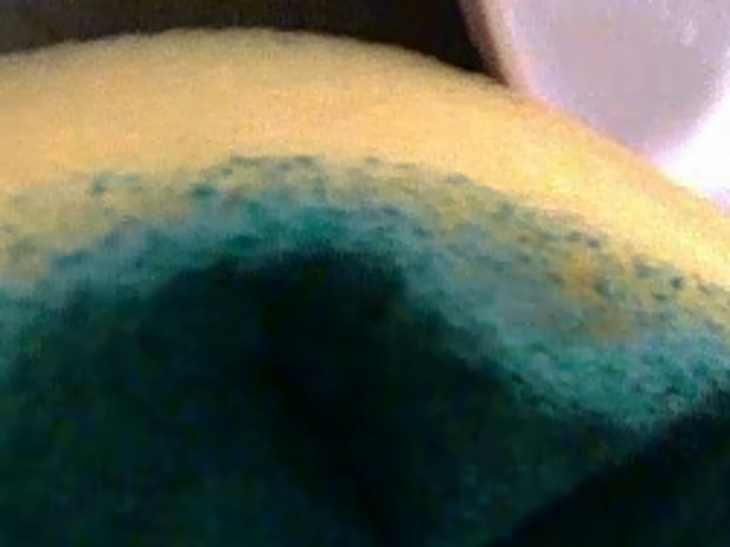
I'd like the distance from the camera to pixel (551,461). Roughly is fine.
The depth is 7 centimetres.
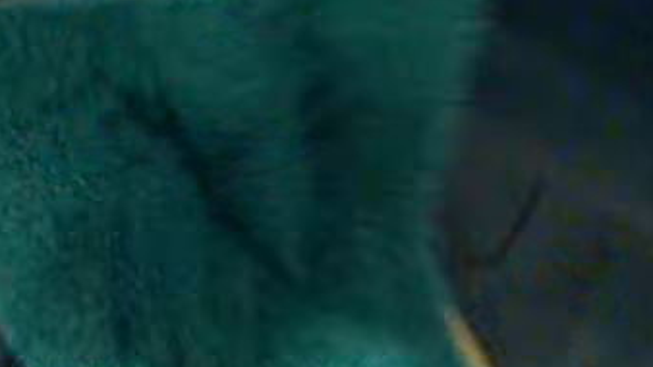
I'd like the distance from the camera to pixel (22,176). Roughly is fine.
The depth is 9 centimetres.
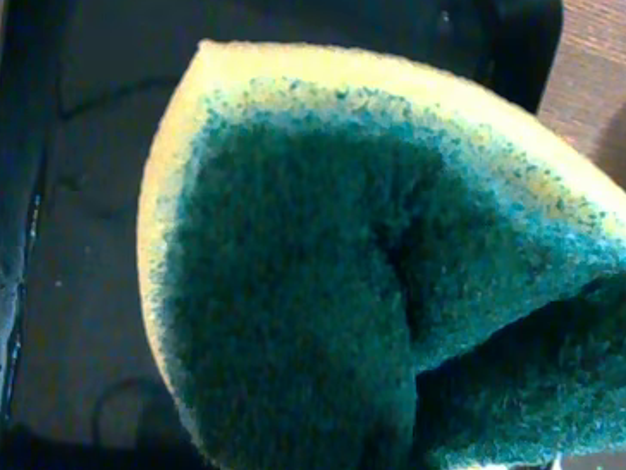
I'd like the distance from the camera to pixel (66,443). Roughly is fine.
The depth is 26 centimetres.
